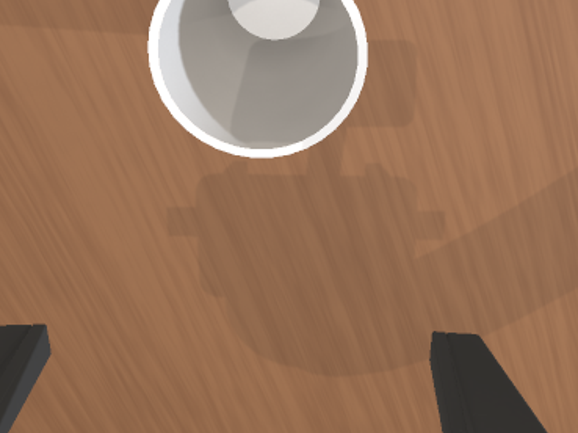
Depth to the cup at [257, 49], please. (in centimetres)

From the lens, the cup at [257, 49] is about 31.7 centimetres away.

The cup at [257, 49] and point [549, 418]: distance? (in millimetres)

The cup at [257, 49] and point [549, 418] sit about 280 millimetres from each other.

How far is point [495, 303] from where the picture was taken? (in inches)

Relative to the camera, point [495, 303] sits at a depth of 15.7 inches.

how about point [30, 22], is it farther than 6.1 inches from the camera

Yes.

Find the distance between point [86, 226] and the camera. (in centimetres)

The camera is separated from point [86, 226] by 38.2 centimetres.

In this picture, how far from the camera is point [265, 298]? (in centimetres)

The camera is separated from point [265, 298] by 40.0 centimetres.

